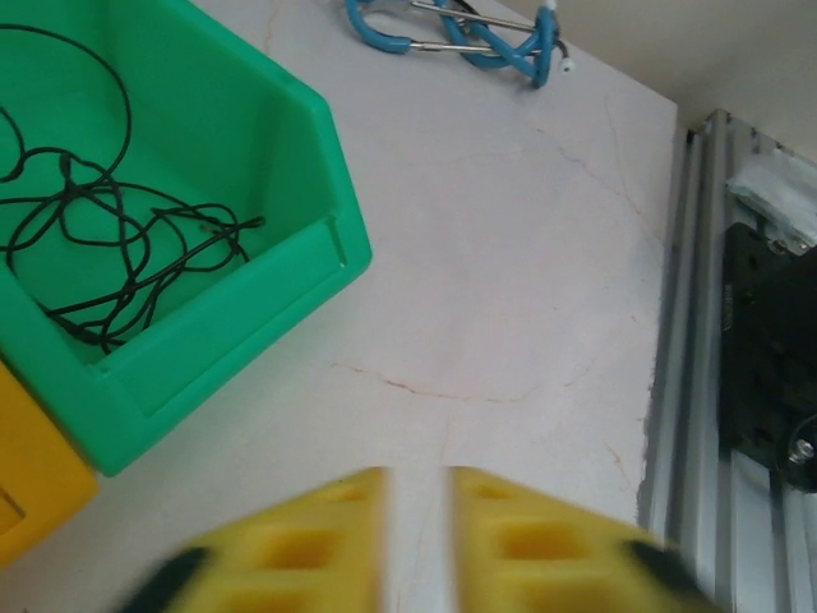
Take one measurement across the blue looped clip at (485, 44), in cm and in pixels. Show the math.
Physical size ≈ 15.0 cm
Edge pixels: (368, 44), (564, 44)
Size in the image = 564 - 368 = 196 px
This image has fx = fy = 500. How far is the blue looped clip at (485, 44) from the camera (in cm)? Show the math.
Distance = focal length * physical size / size in the image = 500 * 15.0 / 196 = 38.3 cm
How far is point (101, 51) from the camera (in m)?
0.212
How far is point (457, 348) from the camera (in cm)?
23.3
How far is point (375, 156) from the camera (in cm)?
29.3
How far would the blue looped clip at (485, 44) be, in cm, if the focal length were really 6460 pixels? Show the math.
Distance = focal length * physical size / size in the image = 6460 * 15.0 / 196 = 494.4 cm
